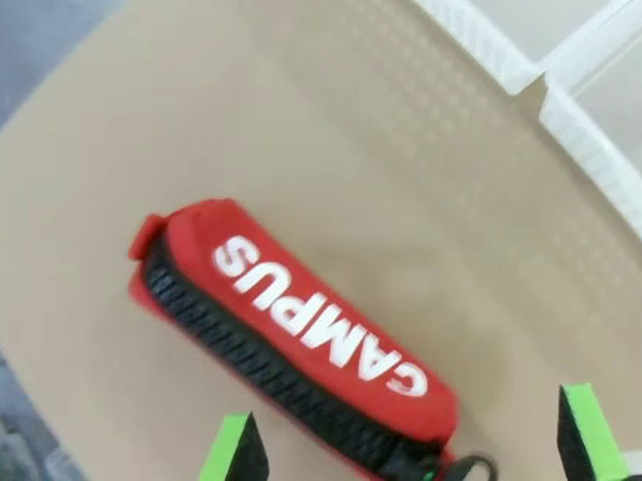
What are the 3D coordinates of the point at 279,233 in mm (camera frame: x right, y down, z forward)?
(-28, -5, 366)

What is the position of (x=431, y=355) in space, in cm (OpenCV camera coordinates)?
(7.2, 7.5, 34.4)

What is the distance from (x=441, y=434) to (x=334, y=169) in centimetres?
18.6

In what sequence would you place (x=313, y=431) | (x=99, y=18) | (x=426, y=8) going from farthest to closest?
(x=99, y=18) > (x=426, y=8) > (x=313, y=431)

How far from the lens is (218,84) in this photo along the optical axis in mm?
382

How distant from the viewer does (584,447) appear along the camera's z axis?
0.333ft

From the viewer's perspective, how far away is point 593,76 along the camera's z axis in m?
0.336

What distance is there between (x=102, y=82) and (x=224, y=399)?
26.3 cm

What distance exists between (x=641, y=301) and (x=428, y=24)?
246 mm

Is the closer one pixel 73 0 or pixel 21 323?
pixel 21 323

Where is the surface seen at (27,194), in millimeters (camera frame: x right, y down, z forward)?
(-244, -40, 403)

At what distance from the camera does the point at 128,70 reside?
39.6 cm

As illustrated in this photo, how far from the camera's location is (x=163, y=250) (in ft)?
0.920

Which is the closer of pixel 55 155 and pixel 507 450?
pixel 507 450

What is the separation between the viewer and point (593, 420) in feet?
0.356

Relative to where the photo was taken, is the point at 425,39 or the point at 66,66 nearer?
the point at 425,39

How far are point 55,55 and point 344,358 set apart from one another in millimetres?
1582

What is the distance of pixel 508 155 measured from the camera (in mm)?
346

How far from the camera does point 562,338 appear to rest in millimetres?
331

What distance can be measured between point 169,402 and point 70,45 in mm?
1475

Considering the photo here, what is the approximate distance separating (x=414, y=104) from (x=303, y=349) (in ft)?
0.601

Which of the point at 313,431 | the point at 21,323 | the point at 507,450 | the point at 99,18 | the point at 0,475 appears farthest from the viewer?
the point at 99,18

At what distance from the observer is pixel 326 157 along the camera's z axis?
36.5cm
